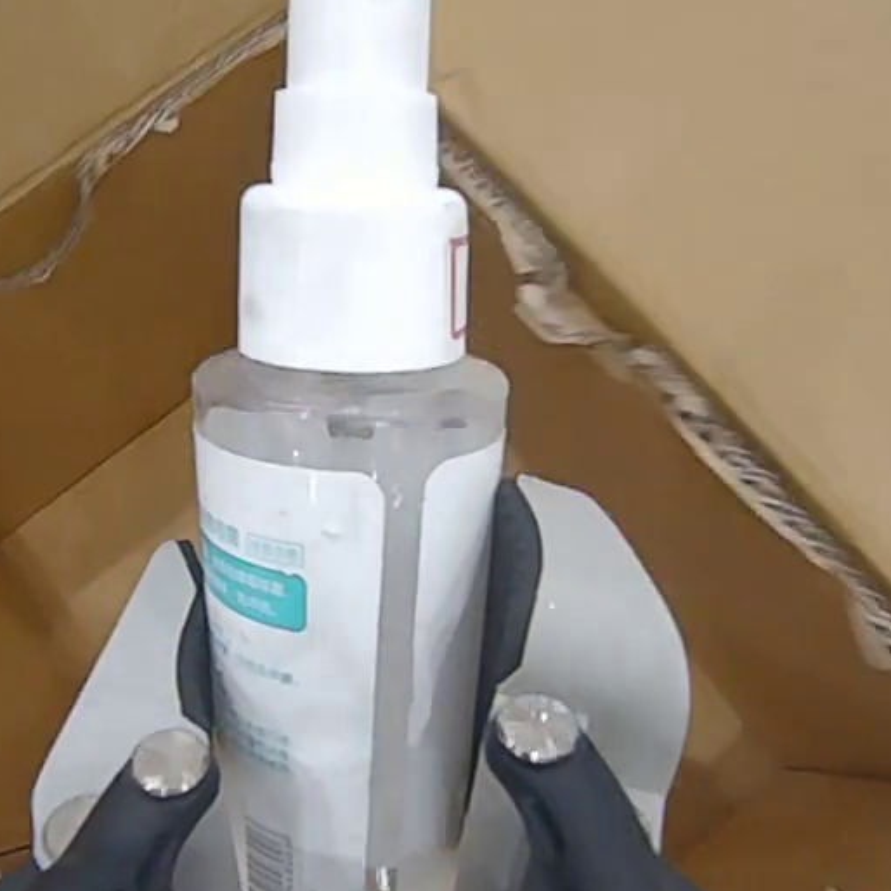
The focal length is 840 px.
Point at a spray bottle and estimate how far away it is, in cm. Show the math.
Position in the image: (345, 432)
Opposite edges: (196, 466), (500, 466)
Span in pixels = 500 - 196 = 304 px
Real span: about 3.7 cm
Depth = focal length * real span / span in pixels = 840 * 3.7 / 304 = 10.2 cm
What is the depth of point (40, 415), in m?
0.338
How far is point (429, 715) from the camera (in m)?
0.108
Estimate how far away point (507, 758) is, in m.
0.084
